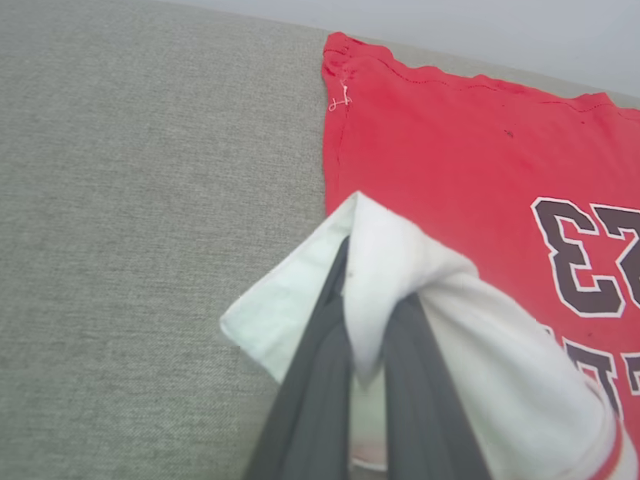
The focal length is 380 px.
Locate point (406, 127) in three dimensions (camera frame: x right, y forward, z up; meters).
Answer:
(0.061, 0.261, 0.080)

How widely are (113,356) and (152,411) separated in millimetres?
28

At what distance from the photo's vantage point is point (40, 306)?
0.570 ft

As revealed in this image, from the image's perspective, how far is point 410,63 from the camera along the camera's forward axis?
33.0cm

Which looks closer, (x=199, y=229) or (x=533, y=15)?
(x=199, y=229)

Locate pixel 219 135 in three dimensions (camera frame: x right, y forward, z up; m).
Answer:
(-0.060, 0.238, 0.063)

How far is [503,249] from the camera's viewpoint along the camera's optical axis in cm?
20.7

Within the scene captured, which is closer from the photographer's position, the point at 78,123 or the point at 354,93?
the point at 78,123

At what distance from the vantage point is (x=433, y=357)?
6.6 cm

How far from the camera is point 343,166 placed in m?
0.232

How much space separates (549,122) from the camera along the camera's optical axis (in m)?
0.293

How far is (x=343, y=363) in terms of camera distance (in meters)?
0.069

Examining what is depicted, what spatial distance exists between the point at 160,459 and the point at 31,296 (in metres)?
0.088

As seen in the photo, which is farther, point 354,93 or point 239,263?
point 354,93

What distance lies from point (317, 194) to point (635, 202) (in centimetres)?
23.8

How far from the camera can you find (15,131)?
228 millimetres

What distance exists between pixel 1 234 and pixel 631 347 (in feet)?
1.033

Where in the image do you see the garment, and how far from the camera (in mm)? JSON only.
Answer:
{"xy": [480, 168], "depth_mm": 245}

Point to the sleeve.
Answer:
[435, 290]
